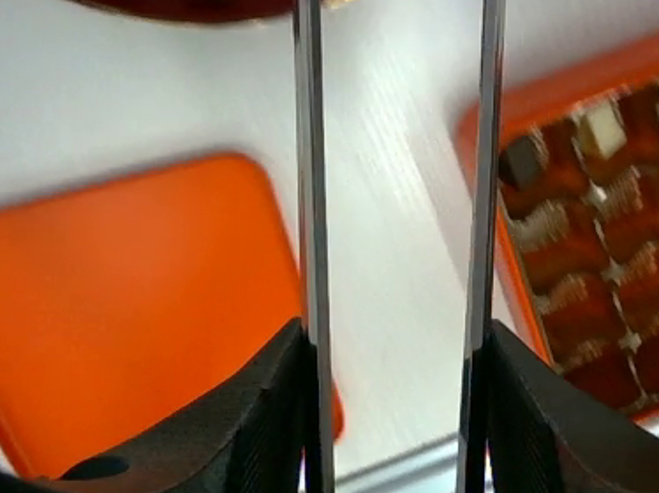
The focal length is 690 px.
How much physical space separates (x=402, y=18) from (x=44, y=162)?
0.19 meters

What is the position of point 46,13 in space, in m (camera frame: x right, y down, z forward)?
(-0.126, -0.105, 0.326)

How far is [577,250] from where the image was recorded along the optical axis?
33.7 cm

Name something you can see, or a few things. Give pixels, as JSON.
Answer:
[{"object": "blades", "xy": [490, 90]}]

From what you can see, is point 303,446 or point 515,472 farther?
point 303,446

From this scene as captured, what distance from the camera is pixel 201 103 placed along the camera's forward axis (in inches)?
13.48

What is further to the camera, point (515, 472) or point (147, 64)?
point (147, 64)

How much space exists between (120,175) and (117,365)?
0.355 ft

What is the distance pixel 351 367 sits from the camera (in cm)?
40.1

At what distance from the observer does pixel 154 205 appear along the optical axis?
359 mm

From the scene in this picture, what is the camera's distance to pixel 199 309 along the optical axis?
1.253ft

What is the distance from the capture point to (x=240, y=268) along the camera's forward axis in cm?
37.4

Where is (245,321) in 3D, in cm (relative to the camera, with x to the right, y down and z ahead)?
(-4.5, 4.1, 38.6)

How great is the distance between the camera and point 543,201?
32.2cm

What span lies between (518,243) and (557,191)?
0.03 m

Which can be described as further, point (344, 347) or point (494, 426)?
point (344, 347)

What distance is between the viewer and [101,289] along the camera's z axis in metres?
0.38

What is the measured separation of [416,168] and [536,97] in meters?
0.07
